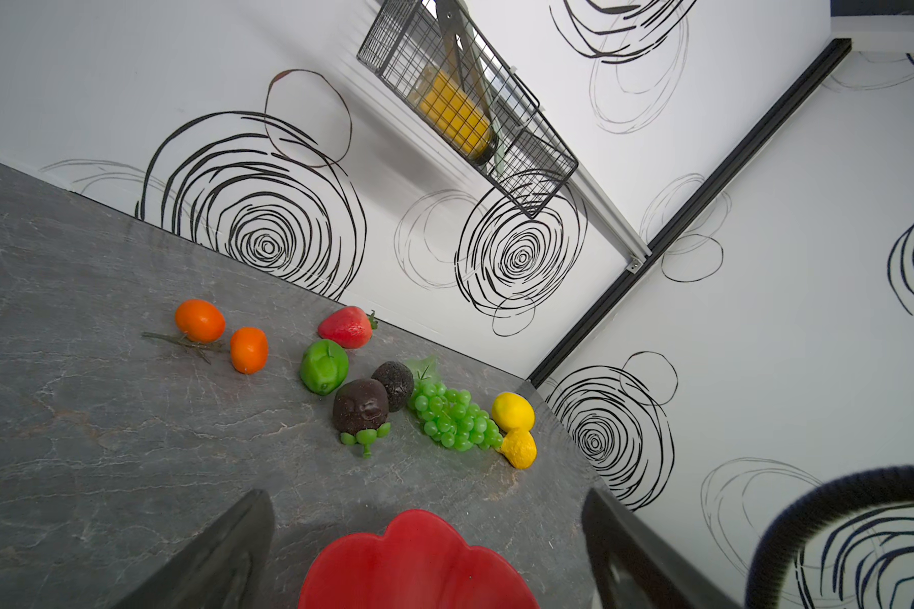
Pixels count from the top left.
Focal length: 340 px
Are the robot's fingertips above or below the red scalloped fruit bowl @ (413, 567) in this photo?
above

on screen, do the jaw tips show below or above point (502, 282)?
below

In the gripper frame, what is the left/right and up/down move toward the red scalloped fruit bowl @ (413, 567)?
11 mm left, then 205 mm down

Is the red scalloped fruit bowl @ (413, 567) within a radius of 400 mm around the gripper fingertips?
yep

